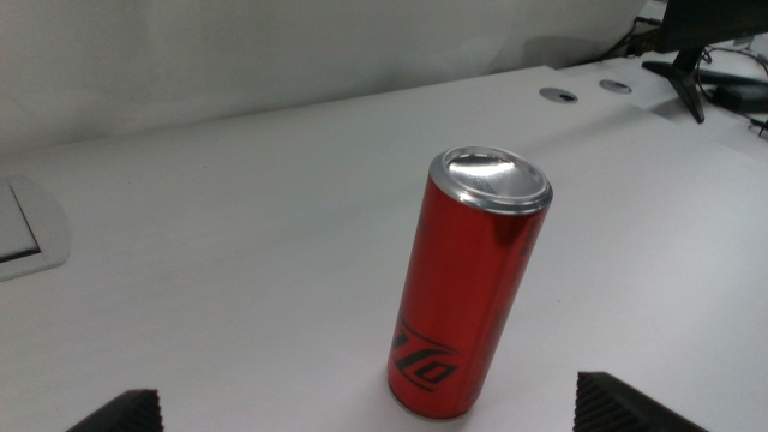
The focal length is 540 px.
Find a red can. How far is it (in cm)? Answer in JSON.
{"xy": [486, 202], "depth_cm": 21.5}
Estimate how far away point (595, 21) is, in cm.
89.1
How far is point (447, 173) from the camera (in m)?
0.227
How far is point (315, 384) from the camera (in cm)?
30.0
